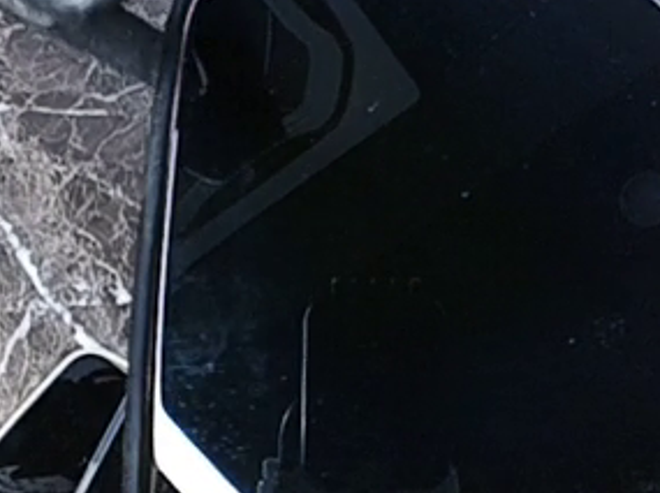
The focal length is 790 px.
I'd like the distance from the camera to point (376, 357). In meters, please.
It's 0.096 meters away.
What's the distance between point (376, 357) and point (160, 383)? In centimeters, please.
About 2.7 centimeters.
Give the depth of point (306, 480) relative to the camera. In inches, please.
I'd say 3.7 inches.
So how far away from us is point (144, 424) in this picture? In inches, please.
It's roughly 3.8 inches from the lens.
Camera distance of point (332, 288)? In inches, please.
3.9 inches or so.
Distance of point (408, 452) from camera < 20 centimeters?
Yes.
